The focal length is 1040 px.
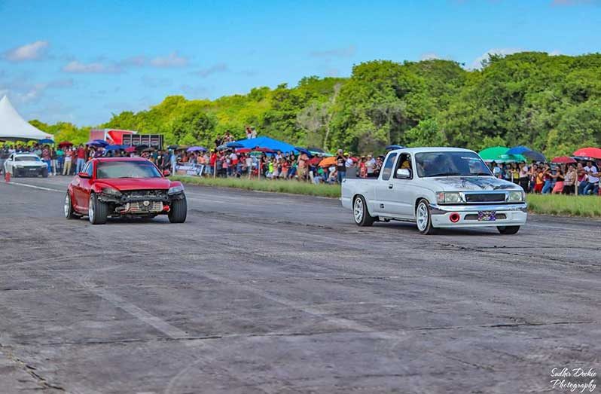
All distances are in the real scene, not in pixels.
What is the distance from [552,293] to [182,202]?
1259cm

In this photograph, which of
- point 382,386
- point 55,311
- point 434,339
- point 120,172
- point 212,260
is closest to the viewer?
point 382,386

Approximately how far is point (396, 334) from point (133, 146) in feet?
230

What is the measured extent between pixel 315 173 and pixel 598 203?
23.5 m

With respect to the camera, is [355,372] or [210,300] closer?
[355,372]

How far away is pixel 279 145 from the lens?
185 ft

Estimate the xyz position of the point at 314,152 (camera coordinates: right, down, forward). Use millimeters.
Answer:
(837, -2668, 62656)

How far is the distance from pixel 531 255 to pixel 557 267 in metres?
1.71

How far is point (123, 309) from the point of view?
31.1 feet

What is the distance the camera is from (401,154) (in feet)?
68.4

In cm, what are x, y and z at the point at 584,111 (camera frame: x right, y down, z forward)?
(1829, -549, 6731)

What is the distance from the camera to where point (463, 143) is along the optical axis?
7544 cm

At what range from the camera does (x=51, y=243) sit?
16859 mm

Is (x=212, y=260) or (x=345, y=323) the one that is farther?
(x=212, y=260)

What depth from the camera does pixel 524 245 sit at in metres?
16.8

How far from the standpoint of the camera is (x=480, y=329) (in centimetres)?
830

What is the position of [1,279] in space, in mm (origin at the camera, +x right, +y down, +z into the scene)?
(-3401, 944, 11883)

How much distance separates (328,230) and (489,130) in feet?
185

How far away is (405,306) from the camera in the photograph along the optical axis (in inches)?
379

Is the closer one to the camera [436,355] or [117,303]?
[436,355]

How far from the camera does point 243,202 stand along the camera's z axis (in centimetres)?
3438

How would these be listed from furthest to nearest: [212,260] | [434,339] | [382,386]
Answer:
[212,260] > [434,339] > [382,386]

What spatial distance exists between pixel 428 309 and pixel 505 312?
2.24ft
